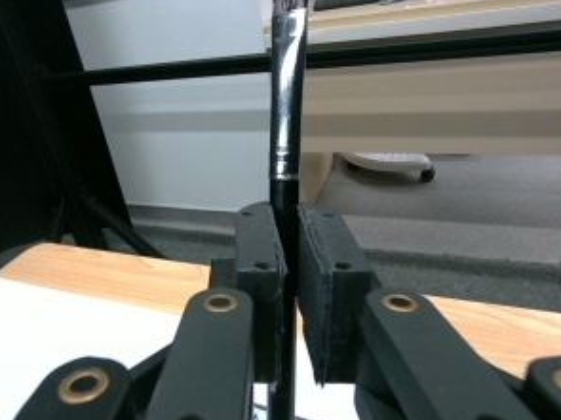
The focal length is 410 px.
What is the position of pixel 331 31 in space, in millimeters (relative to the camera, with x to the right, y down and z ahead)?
(138, -491, 1148)

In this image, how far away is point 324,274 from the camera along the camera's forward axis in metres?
0.08

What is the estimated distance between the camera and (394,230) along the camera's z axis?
1510 millimetres

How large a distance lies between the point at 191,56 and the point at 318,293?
4.444 ft

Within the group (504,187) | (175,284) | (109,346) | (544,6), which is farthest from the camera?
(504,187)

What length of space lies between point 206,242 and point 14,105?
2.682 feet

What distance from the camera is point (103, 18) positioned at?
4.331 feet

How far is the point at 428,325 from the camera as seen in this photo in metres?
0.07

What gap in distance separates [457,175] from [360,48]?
1.10m

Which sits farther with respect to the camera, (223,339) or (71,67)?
(71,67)

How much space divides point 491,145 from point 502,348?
40.92 inches

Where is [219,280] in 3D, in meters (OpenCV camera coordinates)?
(-0.013, 0.015, 0.087)

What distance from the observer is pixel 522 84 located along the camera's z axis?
111.9 cm

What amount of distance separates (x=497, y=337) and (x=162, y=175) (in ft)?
4.80

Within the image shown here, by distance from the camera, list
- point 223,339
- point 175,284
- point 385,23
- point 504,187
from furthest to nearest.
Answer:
point 504,187 → point 385,23 → point 175,284 → point 223,339

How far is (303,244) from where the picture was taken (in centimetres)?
9.5

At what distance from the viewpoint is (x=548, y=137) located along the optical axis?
1.17 m

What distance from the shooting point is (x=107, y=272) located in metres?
0.48

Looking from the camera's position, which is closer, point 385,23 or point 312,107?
point 385,23

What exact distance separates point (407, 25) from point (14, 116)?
1.22 meters

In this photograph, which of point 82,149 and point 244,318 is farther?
point 82,149

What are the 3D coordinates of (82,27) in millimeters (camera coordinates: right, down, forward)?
(-678, -626, 1359)

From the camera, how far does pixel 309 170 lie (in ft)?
5.45
